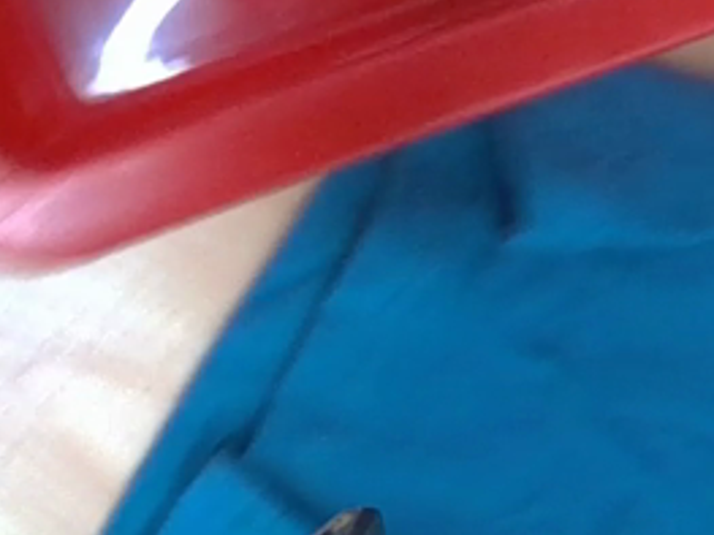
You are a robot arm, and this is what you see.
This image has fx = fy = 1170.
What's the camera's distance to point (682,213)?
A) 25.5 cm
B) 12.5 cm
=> A
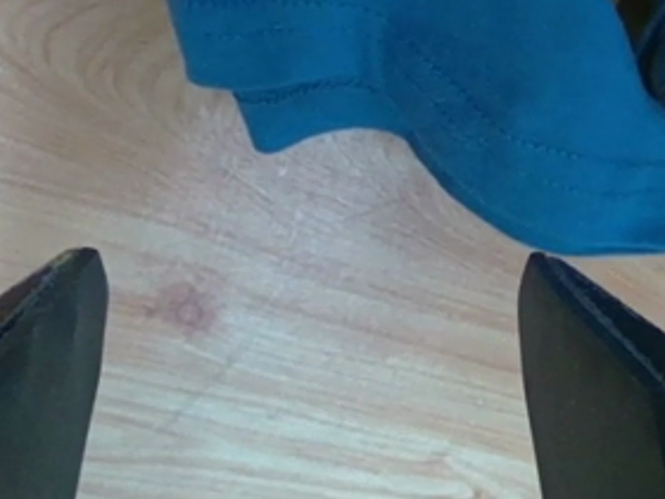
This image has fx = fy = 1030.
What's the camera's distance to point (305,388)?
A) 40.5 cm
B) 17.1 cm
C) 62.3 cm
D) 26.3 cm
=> D
